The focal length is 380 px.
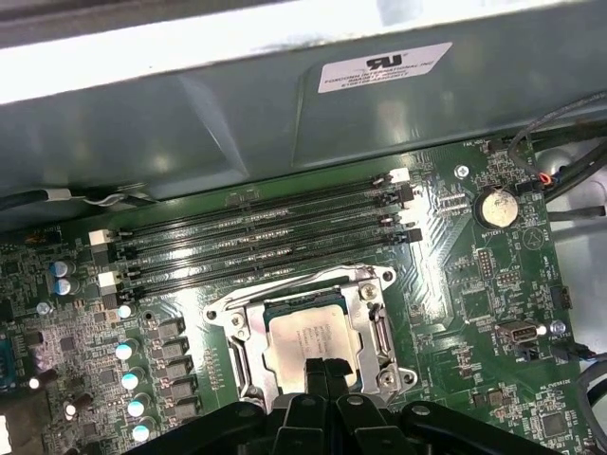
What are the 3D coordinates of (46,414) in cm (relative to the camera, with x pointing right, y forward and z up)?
(-12.8, 18.8, -9.2)

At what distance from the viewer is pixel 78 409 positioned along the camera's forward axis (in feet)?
0.592

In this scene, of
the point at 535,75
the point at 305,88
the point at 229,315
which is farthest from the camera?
the point at 229,315

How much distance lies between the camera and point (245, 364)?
0.625 ft

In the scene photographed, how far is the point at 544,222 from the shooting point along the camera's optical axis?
206 millimetres

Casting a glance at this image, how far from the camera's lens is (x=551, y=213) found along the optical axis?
21.8 centimetres

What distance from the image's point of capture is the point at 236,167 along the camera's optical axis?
15.9cm

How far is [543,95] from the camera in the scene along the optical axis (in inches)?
5.72

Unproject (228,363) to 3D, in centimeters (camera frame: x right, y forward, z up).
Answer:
(-3.8, 19.5, -6.8)

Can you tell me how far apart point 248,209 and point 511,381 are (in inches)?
6.70

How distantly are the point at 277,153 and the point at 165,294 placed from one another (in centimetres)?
9.8

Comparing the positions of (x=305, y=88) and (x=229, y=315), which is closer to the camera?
(x=305, y=88)

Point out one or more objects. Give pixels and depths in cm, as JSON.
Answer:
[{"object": "coin cell battery", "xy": [493, 205], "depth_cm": 19.8}, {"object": "cpu cover", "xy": [369, 305], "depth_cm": 19.5}]

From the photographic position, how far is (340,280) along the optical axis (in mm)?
196

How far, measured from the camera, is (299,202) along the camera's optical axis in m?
0.197

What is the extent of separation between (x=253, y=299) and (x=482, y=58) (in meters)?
0.145

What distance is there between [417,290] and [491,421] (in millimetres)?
83

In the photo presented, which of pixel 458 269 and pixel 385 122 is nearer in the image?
pixel 385 122
